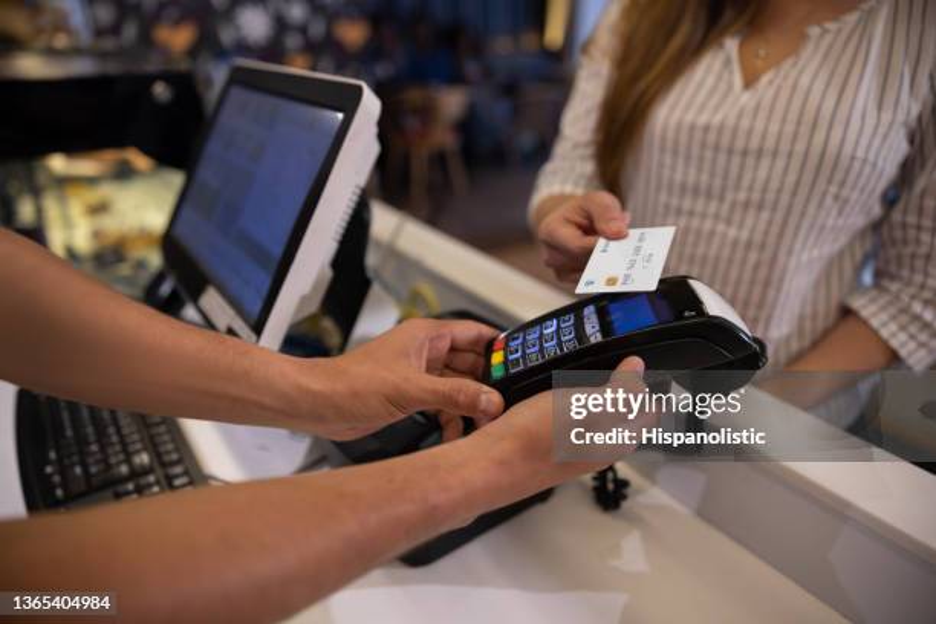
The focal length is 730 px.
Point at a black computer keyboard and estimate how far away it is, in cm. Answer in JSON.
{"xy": [97, 453], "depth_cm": 65.7}
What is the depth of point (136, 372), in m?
0.533
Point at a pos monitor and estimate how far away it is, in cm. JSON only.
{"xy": [269, 198], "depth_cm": 67.2}
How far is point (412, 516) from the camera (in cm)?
41.9
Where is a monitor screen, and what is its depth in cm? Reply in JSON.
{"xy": [253, 190], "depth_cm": 70.6}
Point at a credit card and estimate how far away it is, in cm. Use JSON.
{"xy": [627, 262], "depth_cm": 52.5}
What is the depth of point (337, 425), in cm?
56.8
